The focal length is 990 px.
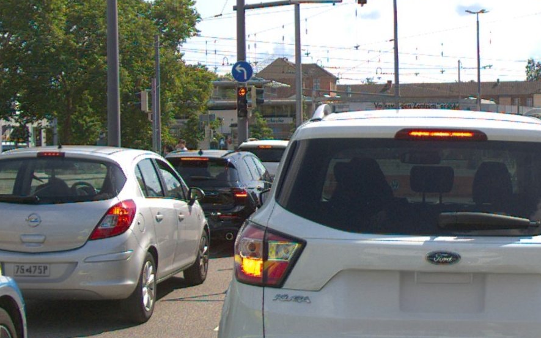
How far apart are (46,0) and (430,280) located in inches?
3144

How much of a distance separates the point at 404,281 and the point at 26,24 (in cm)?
7901

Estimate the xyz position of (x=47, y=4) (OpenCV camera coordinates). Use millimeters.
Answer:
(-17334, -12312, 80105)

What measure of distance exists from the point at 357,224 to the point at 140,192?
219 inches

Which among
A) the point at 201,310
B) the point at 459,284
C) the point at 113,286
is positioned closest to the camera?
the point at 459,284

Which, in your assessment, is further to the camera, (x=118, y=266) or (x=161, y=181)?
(x=161, y=181)

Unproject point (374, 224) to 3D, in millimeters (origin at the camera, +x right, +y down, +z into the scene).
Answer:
(375, 193, 3571)

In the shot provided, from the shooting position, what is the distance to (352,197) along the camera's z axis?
12.1 ft

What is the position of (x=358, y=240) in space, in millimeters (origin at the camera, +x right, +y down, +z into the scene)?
(319, 249, 3581)

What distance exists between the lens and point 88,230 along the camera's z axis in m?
8.46

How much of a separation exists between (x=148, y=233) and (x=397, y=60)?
225 feet

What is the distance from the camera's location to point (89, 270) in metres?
8.37

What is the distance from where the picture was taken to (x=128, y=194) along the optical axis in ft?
28.0

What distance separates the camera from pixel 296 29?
35.2 meters

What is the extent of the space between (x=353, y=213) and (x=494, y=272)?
0.57 m

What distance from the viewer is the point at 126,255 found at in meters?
8.39

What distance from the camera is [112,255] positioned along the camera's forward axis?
8.43 meters

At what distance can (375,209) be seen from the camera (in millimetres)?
3654

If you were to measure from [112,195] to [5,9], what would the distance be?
76.1m

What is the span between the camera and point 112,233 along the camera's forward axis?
335 inches

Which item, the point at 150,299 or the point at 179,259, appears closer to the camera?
the point at 150,299

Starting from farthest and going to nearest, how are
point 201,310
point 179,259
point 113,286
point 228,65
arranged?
point 228,65 → point 179,259 → point 201,310 → point 113,286

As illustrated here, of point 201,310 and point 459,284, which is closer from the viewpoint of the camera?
point 459,284
